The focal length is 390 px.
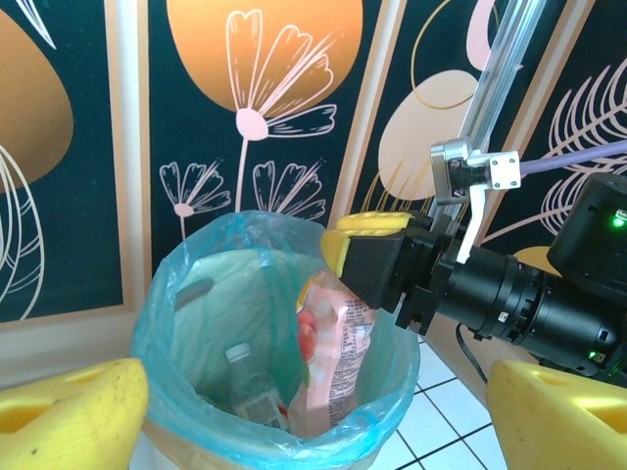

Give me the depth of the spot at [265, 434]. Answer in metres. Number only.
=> 0.270
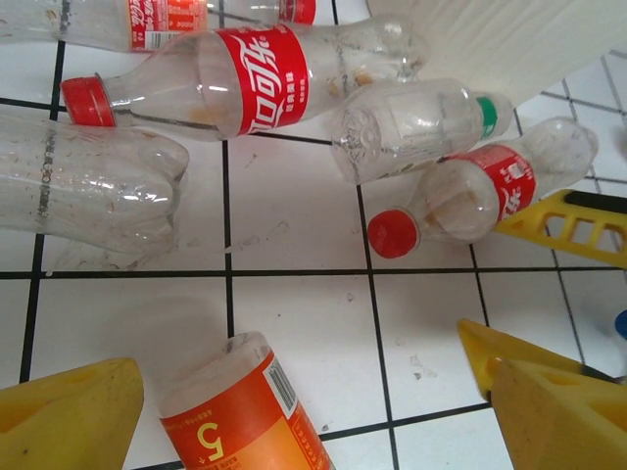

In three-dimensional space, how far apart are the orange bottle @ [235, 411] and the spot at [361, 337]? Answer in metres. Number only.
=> 0.119
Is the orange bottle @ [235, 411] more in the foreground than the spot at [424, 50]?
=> yes
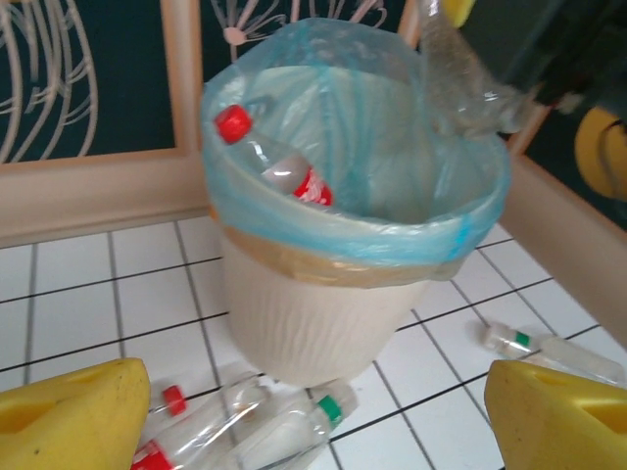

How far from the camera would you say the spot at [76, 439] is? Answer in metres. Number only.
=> 0.067
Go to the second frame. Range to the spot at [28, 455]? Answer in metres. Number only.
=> 0.059
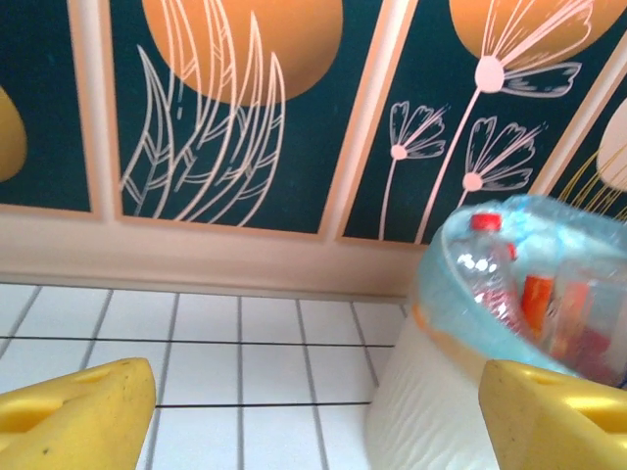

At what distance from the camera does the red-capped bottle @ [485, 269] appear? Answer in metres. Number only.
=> 0.361
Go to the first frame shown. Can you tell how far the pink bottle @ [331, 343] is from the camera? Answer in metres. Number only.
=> 0.310
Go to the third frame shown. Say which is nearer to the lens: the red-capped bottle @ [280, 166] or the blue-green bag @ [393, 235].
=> blue-green bag
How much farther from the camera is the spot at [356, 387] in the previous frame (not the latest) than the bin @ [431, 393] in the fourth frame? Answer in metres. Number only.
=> 0.150
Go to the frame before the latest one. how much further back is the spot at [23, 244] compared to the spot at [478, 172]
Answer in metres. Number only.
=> 0.207
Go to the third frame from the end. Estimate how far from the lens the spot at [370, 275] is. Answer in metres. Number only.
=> 0.274
